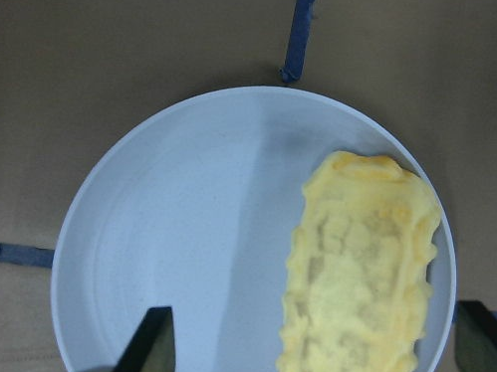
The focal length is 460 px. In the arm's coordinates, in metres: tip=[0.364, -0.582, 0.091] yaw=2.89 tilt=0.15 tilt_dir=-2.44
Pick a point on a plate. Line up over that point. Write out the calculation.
Plate: pixel (180, 221)
Where the gripper would land: (291, 271)
Gap right in the picture ≈ -0.056 m
Gap up in the picture ≈ 0.022 m
Picture right, in the arm's axes = (cos(yaw), sin(yaw)) = (cos(2.89), sin(2.89)) = (-0.969, 0.249)
Picture up, in the arm's axes = (-sin(yaw), cos(yaw)) = (-0.249, -0.969)
Move = gap right * picture right + gap up * picture up = -0.056 * (-0.969, 0.249) + 0.022 * (-0.249, -0.969) = (0.049, -0.035) m
Goal = tip + move = (0.364, -0.582) + (0.049, -0.035) = (0.413, -0.617) m
Distance to move = sqrt(0.049^2 + (-0.035)^2) = 0.060 m
Lined up before moving (within 0.02 m)? 0.060 >= 0.02, so no
